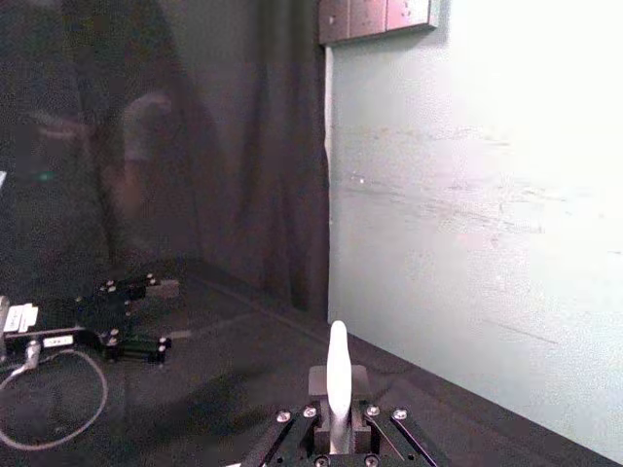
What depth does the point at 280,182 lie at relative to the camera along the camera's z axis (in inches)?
35.79

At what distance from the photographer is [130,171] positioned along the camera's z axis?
76.9 cm

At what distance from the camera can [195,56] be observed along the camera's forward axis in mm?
766

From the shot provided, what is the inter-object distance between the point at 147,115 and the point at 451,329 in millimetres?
749

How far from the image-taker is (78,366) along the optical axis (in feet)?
1.57

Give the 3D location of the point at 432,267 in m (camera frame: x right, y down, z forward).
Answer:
(0.251, 0.068, 0.788)

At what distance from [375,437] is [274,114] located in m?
0.82

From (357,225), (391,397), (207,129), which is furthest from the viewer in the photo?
(357,225)

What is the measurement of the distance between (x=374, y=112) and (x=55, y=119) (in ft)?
1.99

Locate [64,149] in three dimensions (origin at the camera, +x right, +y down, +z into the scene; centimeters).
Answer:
(-44.4, -15.3, 68.6)

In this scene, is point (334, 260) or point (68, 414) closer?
point (68, 414)

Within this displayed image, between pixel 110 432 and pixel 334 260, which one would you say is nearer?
pixel 110 432

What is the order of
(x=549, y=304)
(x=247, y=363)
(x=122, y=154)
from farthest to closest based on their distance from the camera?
(x=122, y=154) → (x=549, y=304) → (x=247, y=363)

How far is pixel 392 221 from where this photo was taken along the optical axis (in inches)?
33.01

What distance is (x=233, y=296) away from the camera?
2.288 feet

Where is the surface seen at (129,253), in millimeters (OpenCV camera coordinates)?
(-388, 41, 819)

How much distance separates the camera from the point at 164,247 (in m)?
0.85

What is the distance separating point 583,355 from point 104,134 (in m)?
0.93

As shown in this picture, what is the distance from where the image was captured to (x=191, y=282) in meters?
0.76

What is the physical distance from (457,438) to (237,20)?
81.7 cm

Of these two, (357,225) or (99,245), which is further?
(357,225)

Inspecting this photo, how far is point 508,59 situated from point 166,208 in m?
0.71

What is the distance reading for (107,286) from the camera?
398 mm
